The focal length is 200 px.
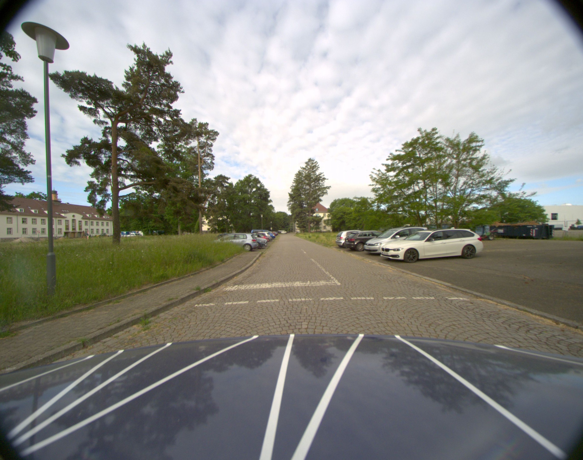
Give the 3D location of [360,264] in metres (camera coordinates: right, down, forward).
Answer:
(3.38, 1.59, 10.13)

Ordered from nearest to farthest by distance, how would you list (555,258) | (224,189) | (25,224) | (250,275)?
(250,275)
(555,258)
(224,189)
(25,224)

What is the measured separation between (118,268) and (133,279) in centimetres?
111

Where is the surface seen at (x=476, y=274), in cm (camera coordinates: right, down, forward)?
(644, 146, 718)

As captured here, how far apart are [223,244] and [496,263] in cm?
1285

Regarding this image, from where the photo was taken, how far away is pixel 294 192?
79703 millimetres

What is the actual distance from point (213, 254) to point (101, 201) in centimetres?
6257

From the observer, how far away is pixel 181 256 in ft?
24.6

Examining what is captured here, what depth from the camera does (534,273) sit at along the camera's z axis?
22.2 feet

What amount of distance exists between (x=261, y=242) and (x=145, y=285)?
42.9 ft

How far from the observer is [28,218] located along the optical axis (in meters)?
76.6

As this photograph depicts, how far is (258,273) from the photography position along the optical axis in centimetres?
863

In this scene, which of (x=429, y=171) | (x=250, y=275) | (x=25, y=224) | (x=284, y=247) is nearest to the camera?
(x=250, y=275)

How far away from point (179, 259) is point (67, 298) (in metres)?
3.38

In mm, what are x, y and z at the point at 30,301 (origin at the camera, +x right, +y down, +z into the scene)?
(-4895, 1298, 3820)

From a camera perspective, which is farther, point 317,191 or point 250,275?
point 317,191

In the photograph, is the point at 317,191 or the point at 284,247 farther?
the point at 317,191

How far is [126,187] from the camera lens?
1571 cm

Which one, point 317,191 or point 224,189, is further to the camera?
point 317,191

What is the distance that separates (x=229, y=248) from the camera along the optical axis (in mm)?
12567

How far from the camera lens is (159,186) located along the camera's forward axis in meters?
16.5

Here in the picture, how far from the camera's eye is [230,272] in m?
8.29

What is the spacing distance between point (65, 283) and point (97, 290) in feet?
2.31
